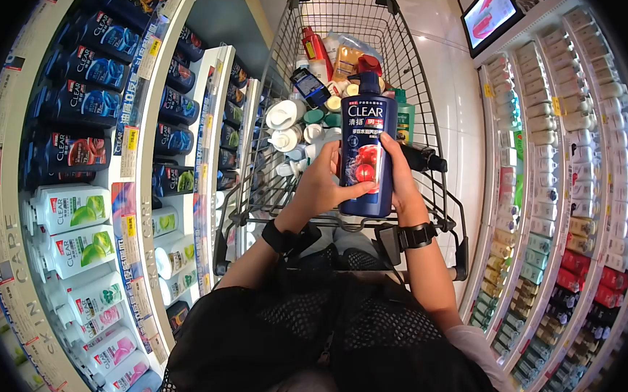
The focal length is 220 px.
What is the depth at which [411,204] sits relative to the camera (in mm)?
320

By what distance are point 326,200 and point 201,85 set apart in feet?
2.035

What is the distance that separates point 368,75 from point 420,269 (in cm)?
32.7

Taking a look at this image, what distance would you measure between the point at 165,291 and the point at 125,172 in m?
0.357

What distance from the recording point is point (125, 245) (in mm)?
308

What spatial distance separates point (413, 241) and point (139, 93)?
1.882ft

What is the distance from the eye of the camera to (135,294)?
1.037 ft

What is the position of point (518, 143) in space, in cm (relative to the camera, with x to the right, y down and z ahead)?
(145.0, -39.0, 104.9)

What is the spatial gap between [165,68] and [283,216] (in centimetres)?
39.9

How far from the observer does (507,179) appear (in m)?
1.039

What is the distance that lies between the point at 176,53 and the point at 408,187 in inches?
30.13

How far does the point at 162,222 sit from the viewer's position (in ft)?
1.853

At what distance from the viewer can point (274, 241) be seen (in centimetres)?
31.8

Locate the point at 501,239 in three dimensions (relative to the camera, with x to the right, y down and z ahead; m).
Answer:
(1.233, 0.278, 1.063)

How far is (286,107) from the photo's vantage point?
0.521 m

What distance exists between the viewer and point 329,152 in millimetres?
330

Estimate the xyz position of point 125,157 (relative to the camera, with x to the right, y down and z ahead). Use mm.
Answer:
(-348, -74, 298)

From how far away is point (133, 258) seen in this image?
12.70 inches
